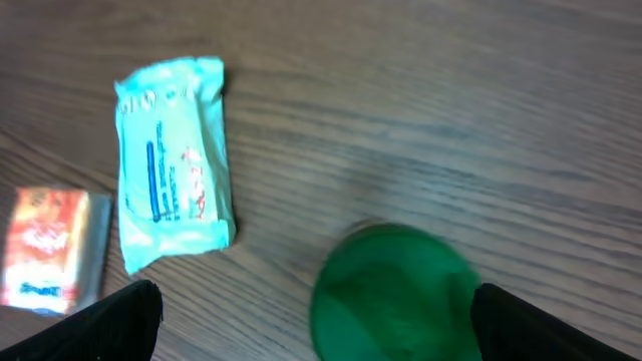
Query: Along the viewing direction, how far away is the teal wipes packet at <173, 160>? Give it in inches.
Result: Roughly 7.5 in.
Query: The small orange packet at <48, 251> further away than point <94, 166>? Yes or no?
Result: No.
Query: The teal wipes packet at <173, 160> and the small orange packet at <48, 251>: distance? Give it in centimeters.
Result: Roughly 9.8 cm.
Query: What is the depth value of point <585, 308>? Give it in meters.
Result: Roughly 0.179 m.
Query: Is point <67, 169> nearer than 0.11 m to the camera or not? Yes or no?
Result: No.
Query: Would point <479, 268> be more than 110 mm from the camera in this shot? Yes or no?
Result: Yes.
